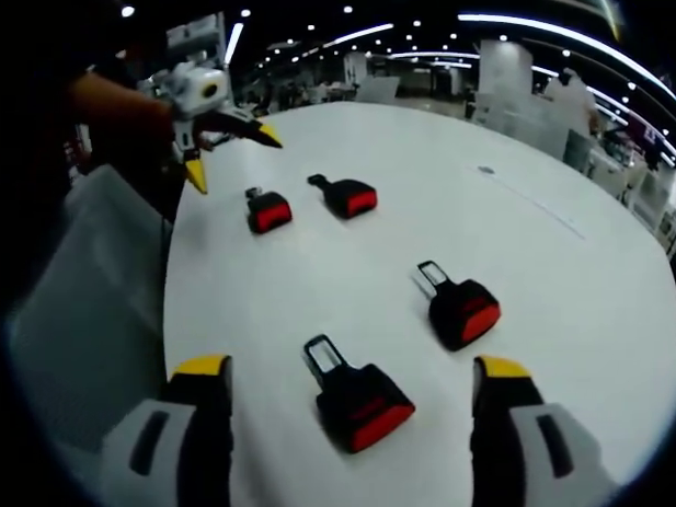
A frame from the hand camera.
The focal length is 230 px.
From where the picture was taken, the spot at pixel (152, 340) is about 0.190 metres away.
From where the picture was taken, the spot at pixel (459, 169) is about 0.406 metres away.
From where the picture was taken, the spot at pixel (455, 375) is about 0.139 metres away.
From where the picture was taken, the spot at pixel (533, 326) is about 0.149 metres away.
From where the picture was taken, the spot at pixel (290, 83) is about 4.813 metres away.
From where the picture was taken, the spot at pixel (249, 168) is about 0.506 metres away.
